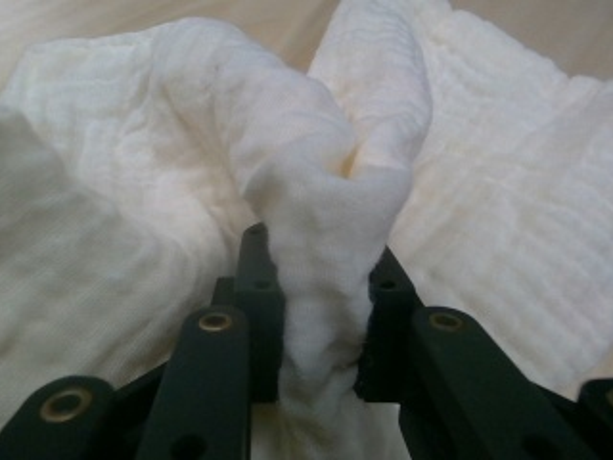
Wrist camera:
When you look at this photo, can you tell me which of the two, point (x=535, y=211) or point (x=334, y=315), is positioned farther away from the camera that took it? point (x=535, y=211)
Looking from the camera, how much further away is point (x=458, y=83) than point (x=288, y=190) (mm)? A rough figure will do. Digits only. 79
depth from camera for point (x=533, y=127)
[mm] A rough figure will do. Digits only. 169
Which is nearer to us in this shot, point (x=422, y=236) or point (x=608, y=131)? point (x=422, y=236)
